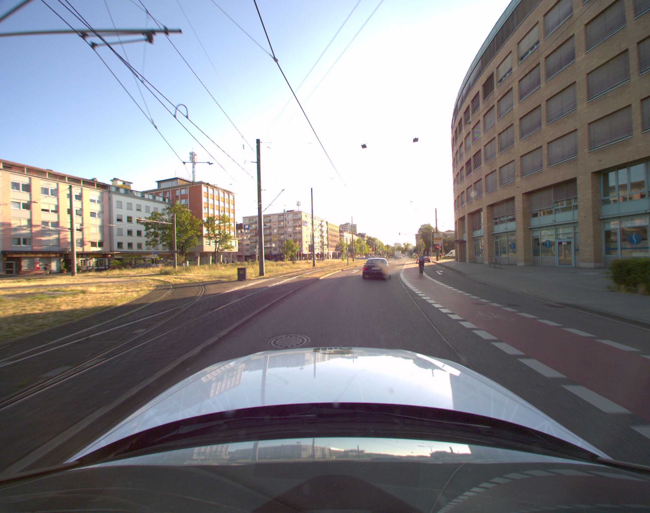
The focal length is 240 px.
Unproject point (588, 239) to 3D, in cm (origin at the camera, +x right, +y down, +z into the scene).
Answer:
(1862, -109, 1746)

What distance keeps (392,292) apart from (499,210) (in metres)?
24.3

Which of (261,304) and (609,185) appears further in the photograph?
(609,185)

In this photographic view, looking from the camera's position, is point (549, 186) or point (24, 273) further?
point (24, 273)

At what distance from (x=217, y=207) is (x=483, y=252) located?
66760 millimetres

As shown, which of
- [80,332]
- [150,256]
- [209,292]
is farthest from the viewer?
[150,256]

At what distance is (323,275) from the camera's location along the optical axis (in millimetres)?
18524

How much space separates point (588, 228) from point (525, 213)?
5.64 meters

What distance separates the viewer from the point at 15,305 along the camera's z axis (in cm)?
789

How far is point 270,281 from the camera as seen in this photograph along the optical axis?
15725 millimetres

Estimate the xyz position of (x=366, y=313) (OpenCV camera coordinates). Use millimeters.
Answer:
(984, 1552, 6523)

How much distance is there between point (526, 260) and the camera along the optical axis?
22.7 metres

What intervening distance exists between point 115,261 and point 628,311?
67330mm

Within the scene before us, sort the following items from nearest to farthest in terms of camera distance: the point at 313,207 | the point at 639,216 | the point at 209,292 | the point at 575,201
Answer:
the point at 209,292
the point at 639,216
the point at 575,201
the point at 313,207

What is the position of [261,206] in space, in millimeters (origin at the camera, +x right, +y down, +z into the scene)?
(-5575, -3919, 19907)

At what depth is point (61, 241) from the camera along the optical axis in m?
43.9

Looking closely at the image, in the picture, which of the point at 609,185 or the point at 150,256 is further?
the point at 150,256

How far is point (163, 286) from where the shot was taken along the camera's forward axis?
14.7 meters

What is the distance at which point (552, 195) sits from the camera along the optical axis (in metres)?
20.6

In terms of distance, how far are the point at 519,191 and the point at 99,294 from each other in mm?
31887

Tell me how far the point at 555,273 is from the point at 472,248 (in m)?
19.4

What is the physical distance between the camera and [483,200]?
2919cm

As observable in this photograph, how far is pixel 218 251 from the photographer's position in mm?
63620
